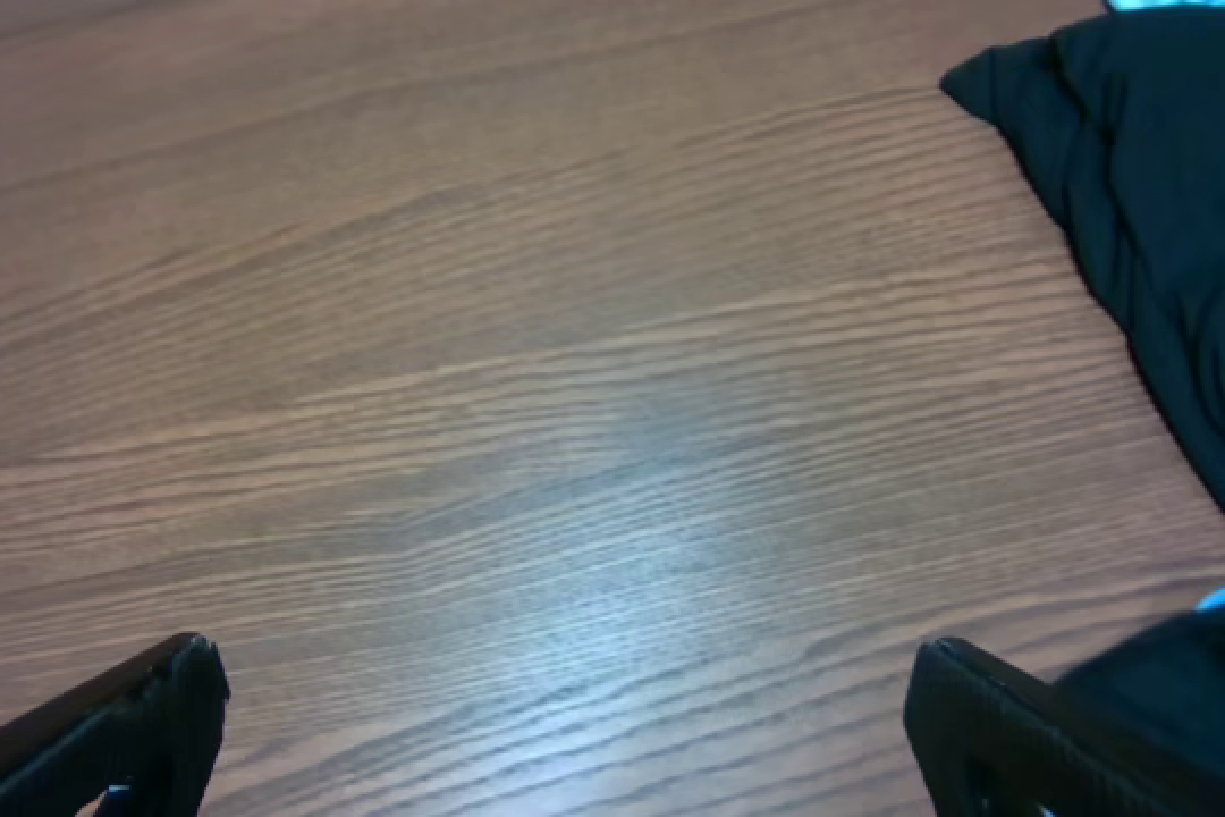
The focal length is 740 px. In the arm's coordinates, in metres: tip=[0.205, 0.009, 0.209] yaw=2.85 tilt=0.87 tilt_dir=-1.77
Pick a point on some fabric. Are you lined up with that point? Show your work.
Fabric: at (1139, 105)
Going straight down, the gripper lands at: (627, 727)
Error right in the picture ≈ 0.254 m
Error up in the picture ≈ 0.270 m
Picture right, in the arm's axes = (cos(yaw), sin(yaw)) = (cos(2.85), sin(2.85)) = (-0.958, 0.287)
Picture up, in the arm's axes = (-sin(yaw), cos(yaw)) = (-0.287, -0.958)
Move = error right × picture right + error up × picture up = 0.254 × (-0.958, 0.287) + 0.270 × (-0.287, -0.958) = (-0.321, -0.186) m
Target = tip + move = (0.205, 0.009) + (-0.321, -0.186) = (-0.116, -0.177) m
Distance to move = √((-0.321)² + (-0.186)²) = 0.371 m
Lined up (within 0.02 m)? 0.371 ≥ 0.02, so no
